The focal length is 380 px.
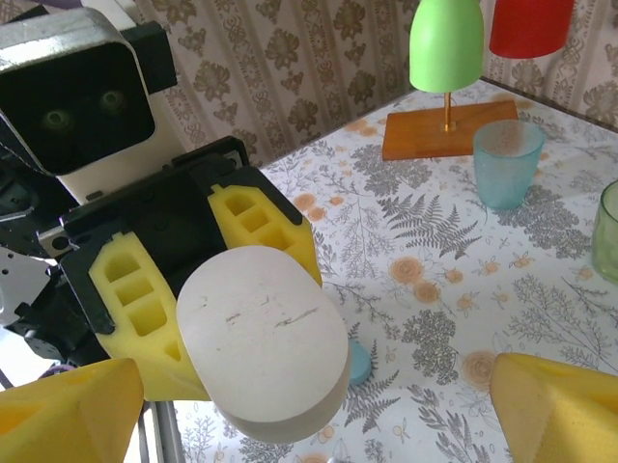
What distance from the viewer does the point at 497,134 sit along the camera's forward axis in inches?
18.28

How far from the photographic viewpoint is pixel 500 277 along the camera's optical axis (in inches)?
17.15

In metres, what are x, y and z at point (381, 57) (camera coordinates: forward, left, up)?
(0.783, -0.146, 0.363)

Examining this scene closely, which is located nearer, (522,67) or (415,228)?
(415,228)

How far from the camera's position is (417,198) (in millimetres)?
558

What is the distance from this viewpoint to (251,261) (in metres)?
0.118

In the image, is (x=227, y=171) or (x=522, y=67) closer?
(x=227, y=171)

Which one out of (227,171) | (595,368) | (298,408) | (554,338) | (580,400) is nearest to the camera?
(580,400)

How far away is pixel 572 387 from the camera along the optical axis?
0.071 m

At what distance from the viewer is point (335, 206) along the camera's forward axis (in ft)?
1.940

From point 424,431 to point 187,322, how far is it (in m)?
0.325

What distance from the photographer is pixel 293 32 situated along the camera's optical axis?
681mm

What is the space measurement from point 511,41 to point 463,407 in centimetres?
40.1

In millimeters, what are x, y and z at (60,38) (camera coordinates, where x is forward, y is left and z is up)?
(109, 74, 57)

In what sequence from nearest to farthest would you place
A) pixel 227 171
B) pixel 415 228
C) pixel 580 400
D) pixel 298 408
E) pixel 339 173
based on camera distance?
pixel 580 400, pixel 298 408, pixel 227 171, pixel 415 228, pixel 339 173

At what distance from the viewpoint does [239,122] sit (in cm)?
73.5

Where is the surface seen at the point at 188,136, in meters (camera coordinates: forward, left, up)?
(0.708, 0.232, 0.178)

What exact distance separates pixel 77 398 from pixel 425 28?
0.445 m

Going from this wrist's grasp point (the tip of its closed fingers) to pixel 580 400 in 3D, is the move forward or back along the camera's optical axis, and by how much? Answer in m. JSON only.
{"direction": "back", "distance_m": 0.027}

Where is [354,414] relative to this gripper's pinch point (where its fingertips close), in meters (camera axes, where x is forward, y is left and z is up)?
(0.282, -0.042, -0.148)

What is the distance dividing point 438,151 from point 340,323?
56.4 centimetres

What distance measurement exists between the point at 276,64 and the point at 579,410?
731mm

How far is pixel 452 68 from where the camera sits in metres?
0.410

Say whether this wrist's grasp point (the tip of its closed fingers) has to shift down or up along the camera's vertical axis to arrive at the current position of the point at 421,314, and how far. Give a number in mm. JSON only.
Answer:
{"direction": "down", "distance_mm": 60}

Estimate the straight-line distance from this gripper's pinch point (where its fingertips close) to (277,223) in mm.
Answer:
65

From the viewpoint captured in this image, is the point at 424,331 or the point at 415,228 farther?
the point at 415,228

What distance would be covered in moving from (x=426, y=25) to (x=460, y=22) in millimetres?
34
